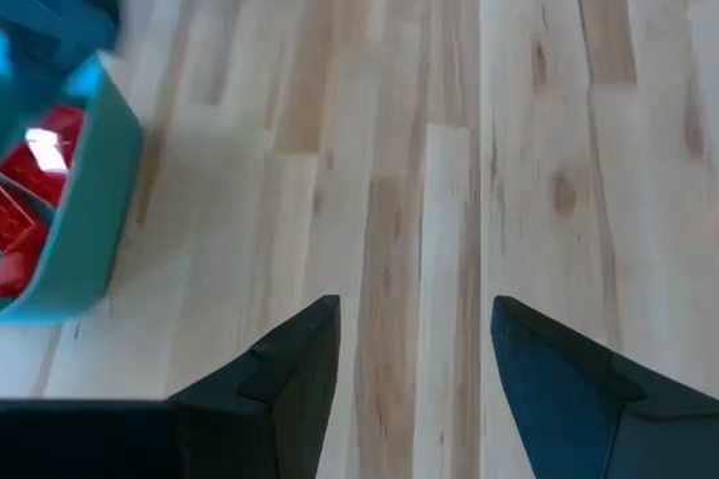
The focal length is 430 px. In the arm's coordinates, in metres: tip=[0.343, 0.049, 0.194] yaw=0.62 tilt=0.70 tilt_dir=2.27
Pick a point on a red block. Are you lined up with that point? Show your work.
Red block: pixel (0, 214)
Where the gripper would land, going straight down: (418, 369)
Offset right in the image ~ -0.315 m
Offset up in the image ~ 0.112 m
Image right, in the arm's axes = (cos(yaw), sin(yaw)) = (cos(0.62), sin(0.62)) = (0.814, 0.581)
Image up, in the arm's axes = (-sin(yaw), cos(yaw)) = (-0.581, 0.814)
Move = offset right * image right + offset up * image up = -0.315 * (0.814, 0.581) + 0.112 * (-0.581, 0.814) = (-0.321, -0.092) m
Target = tip + move = (0.343, 0.049) + (-0.321, -0.092) = (0.022, -0.043) m
Length of the move = sqrt((-0.321)**2 + (-0.092)**2) = 0.334 m
Lined up (within 0.02 m)? 0.334 >= 0.02, so no
